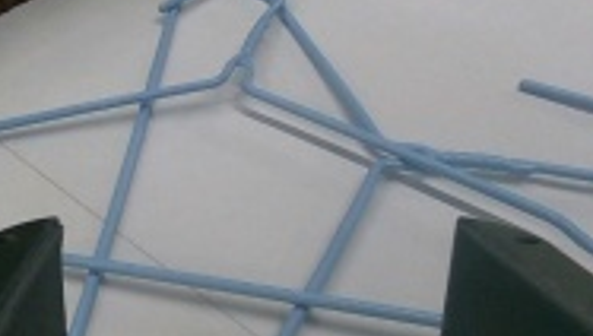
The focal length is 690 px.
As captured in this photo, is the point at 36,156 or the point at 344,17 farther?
the point at 344,17

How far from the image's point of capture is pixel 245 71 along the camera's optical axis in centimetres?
30.2

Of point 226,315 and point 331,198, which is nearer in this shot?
point 226,315

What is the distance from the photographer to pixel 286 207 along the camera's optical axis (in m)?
0.25

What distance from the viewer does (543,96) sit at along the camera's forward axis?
0.30 m

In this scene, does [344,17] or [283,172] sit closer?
[283,172]

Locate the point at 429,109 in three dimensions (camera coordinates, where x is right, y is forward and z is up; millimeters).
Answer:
(52, 294, 23)

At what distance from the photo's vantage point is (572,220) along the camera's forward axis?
251 mm

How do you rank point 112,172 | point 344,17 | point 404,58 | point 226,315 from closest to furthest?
point 226,315 < point 112,172 < point 404,58 < point 344,17

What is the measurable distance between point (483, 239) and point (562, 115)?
0.21 metres

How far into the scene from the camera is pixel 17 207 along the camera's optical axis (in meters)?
0.25

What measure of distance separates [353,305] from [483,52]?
153mm

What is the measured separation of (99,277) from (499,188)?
0.14m

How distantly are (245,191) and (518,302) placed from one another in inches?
6.98

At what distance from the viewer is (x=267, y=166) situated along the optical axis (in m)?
0.27

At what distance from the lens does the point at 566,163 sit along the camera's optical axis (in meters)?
0.27

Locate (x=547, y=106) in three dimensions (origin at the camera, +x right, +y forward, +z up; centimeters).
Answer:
(9.8, 29.5, 2.4)

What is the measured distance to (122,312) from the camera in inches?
8.60

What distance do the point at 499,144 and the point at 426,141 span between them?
0.088 ft

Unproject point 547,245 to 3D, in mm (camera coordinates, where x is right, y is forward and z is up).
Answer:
(33, 96, -11)

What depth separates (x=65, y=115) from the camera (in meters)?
0.29

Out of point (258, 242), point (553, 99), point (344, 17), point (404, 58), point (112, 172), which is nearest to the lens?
point (258, 242)
